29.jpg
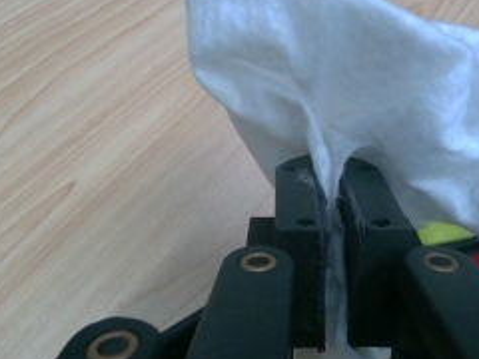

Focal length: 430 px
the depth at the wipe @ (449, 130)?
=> 0.08m.
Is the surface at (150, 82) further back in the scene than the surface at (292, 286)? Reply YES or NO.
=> YES.
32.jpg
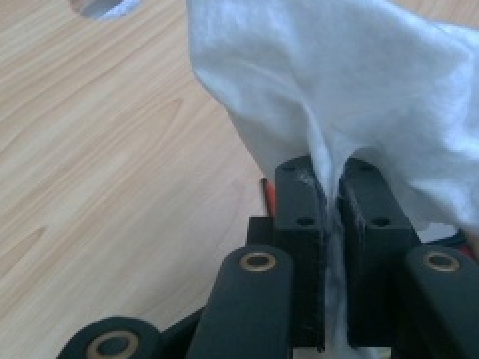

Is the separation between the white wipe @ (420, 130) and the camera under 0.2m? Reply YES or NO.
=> YES.
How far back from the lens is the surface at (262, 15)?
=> 0.09m.
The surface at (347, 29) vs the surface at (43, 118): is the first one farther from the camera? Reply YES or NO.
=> NO.
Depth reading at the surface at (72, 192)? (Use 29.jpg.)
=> 0.20m.
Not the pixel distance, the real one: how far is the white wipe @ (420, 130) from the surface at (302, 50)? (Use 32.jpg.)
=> 0.03m.
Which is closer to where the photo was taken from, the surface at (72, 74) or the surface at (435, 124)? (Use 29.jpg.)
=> The surface at (435, 124).
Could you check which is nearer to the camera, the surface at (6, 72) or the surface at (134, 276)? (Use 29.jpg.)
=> The surface at (134, 276).
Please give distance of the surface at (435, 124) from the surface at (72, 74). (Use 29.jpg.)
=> 0.20m.
